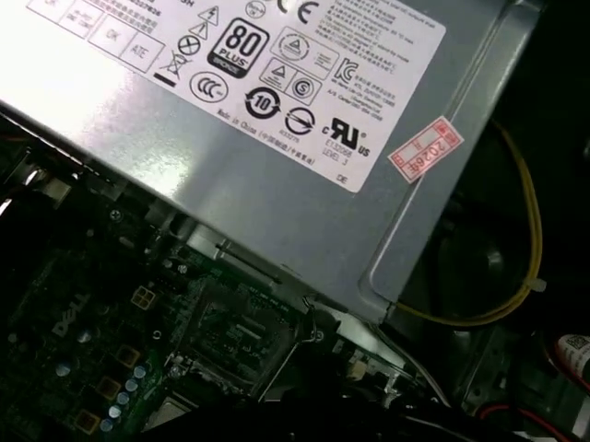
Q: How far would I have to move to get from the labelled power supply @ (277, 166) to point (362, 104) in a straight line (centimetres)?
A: approximately 2.1 centimetres
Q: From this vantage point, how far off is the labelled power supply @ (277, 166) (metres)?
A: approximately 0.070 metres
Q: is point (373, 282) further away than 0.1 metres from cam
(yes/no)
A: no
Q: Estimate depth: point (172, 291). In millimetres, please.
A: approximately 201 millimetres
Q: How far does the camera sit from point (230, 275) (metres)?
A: approximately 0.206 metres
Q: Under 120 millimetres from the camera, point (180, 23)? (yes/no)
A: yes
